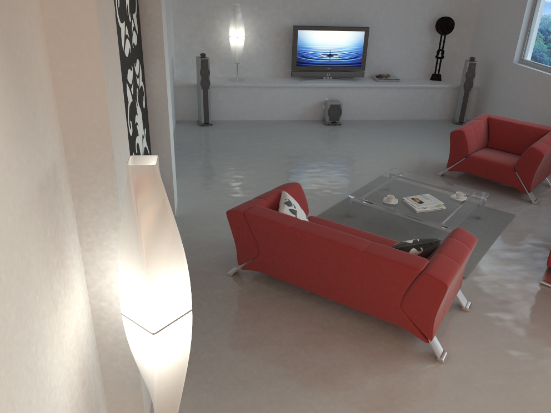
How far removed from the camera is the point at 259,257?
404cm

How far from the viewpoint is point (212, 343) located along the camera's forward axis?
141 inches

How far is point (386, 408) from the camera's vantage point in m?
3.09

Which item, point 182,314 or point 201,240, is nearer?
point 182,314

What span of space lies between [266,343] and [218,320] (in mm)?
458

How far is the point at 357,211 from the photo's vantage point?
558 centimetres

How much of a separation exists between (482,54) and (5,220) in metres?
9.14

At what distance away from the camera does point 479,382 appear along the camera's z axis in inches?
130

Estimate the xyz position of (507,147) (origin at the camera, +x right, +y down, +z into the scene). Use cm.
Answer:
(308, -78, 651)

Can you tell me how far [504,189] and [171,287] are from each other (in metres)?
5.45

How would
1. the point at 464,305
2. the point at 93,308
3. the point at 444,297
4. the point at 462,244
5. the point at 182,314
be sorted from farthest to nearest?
the point at 464,305 → the point at 462,244 → the point at 444,297 → the point at 93,308 → the point at 182,314

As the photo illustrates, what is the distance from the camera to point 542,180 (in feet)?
20.4

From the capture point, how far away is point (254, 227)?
3.87 metres

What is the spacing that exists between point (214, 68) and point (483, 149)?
16.0 feet

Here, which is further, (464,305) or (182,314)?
(464,305)

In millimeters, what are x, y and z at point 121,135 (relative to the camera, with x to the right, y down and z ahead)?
(-726, -335, 2334)

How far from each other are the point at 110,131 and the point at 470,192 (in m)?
4.42

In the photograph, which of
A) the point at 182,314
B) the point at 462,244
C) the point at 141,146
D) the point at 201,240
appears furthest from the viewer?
the point at 201,240

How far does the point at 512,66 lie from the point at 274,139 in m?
4.07

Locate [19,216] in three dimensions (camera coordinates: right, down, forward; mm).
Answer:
(-826, 33, 1593)

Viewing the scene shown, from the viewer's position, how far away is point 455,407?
3108 mm

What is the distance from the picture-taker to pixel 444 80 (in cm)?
933

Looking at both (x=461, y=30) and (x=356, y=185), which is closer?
(x=356, y=185)
